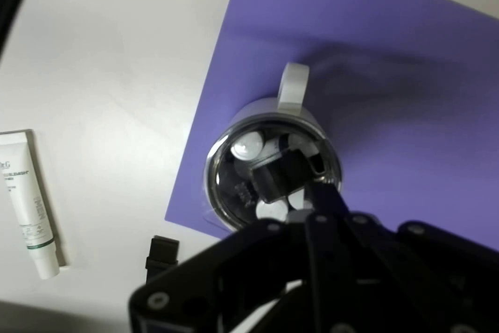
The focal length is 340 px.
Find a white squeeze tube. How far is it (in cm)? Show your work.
Position in the image: (10, 144)
Edges: (7, 134), (46, 279)
Apparent size = √((46 − 7)² + (279 − 134)²) = 150 px
Physical size ≈ 14.3 cm
Distance from the camera = focal length × physical size ÷ apparent size = 340 × 14.3 ÷ 150 = 32.4 cm
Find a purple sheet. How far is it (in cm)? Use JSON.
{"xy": [431, 96], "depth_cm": 28.7}
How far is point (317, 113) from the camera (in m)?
0.295
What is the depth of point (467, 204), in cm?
31.5
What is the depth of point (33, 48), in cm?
28.8
